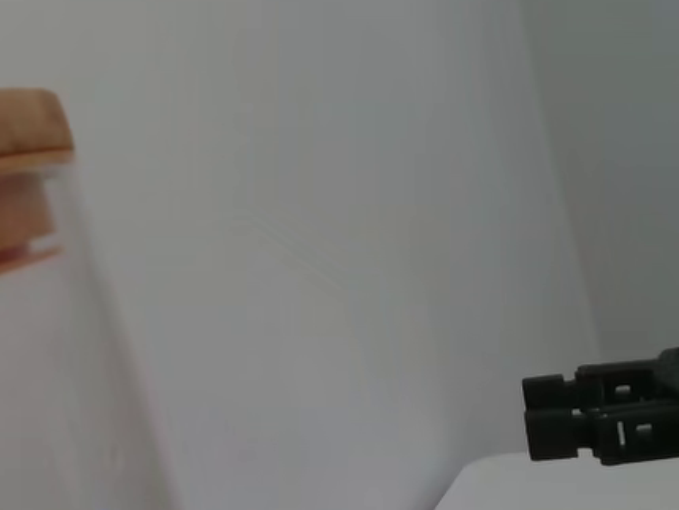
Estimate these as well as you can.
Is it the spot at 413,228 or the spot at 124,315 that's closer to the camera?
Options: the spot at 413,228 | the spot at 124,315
the spot at 124,315
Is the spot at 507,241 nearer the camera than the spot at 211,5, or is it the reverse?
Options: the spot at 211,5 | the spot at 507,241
the spot at 211,5
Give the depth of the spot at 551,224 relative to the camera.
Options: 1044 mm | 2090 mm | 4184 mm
1044 mm
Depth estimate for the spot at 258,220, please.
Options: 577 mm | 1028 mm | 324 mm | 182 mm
577 mm
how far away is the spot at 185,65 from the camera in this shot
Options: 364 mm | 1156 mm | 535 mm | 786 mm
535 mm
